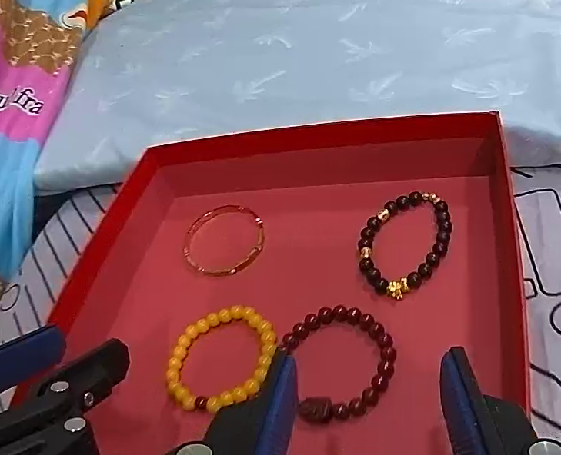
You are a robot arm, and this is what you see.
the point at <468, 170> observed depth:
27.3 centimetres.
the point at <38, 444> z distance from camera:
10.8 centimetres.
viewer distance to the point at <485, 437>:
7.8 centimetres.
camera-to-point at <267, 175> distance:
32.2 centimetres.
the point at <44, 307> depth value:
33.1 centimetres.
the point at <298, 332> observed depth:
24.0 centimetres.
the point at <559, 325> depth estimate:
19.5 centimetres.
